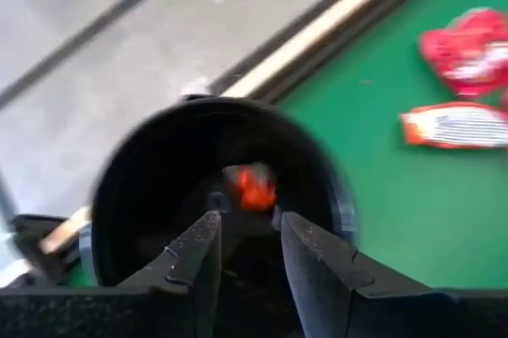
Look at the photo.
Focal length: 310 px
> tool tip to the red packet at (471, 51), distance please
28.1 cm
